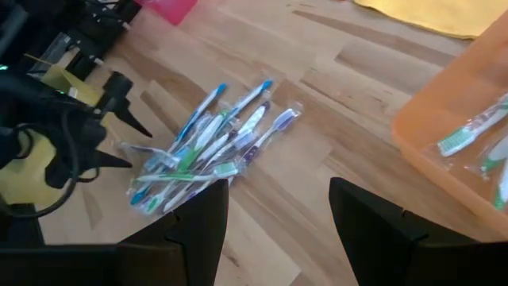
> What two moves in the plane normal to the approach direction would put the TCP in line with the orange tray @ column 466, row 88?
8 inches right and 1 inch up.
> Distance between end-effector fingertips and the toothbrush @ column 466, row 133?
9 inches.
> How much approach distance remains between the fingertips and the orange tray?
7 inches.
